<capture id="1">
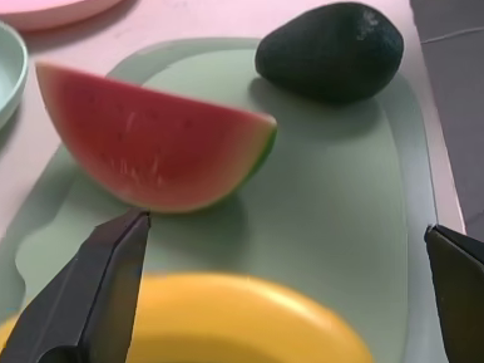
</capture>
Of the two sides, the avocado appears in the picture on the right.
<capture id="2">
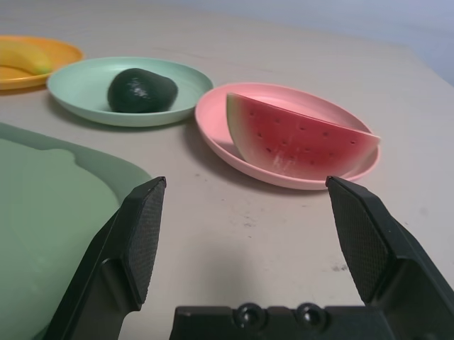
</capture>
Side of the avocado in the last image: left.
